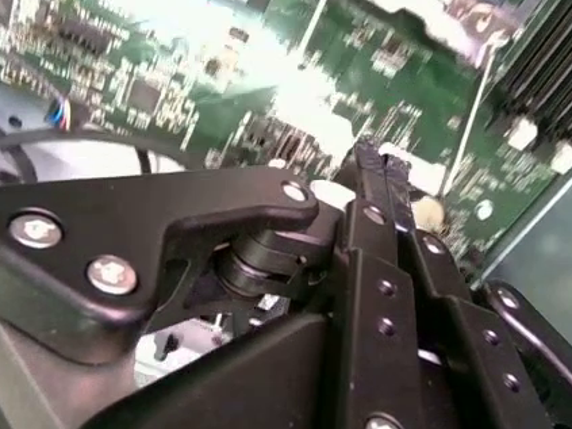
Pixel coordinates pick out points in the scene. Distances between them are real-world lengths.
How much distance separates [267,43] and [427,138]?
0.238 feet

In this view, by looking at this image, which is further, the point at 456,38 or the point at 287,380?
the point at 456,38

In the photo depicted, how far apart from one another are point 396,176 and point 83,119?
0.14 metres

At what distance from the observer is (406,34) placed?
0.625ft

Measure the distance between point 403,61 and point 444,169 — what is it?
4.9 centimetres

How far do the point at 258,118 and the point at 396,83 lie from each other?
0.06 meters

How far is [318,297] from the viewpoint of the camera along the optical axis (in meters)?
0.10

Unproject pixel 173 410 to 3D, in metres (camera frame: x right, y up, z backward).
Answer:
(-0.013, -0.022, -0.062)

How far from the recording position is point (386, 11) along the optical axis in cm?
18.7

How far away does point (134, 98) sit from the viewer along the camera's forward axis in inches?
8.46

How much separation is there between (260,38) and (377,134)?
0.06 m

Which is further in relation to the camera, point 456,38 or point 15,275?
point 456,38

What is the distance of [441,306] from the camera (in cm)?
9.9

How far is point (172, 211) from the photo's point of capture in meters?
0.09

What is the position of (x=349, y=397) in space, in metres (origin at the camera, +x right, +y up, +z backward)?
(0.008, -0.022, -0.065)

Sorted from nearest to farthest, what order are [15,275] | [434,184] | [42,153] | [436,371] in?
[15,275] → [436,371] → [434,184] → [42,153]

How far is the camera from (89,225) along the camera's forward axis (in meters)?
0.08

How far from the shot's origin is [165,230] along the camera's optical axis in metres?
0.09

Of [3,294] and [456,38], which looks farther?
[456,38]

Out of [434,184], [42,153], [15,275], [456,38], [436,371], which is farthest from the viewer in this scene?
[42,153]

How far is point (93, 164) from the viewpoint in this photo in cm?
25.0

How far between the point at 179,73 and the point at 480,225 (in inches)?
5.58

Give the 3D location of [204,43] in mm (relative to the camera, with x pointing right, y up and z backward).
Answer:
(-29, 63, -200)
